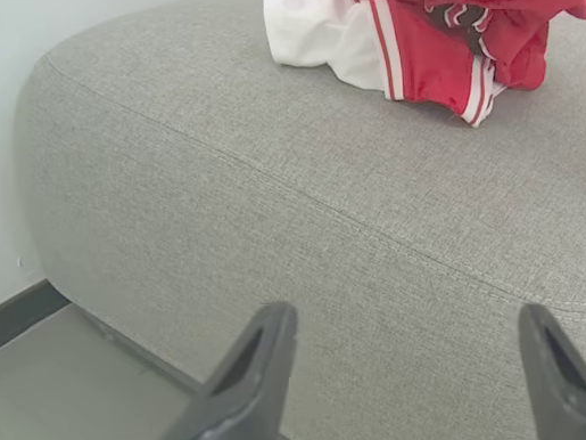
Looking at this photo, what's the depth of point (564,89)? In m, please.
About 0.455 meters.

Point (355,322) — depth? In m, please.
About 0.358 meters.

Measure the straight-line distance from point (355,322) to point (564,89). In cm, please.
About 27.7 centimeters.

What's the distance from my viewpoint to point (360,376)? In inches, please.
About 14.6 inches.

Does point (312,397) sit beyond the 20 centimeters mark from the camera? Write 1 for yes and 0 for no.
1

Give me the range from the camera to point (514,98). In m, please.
About 0.435 meters.

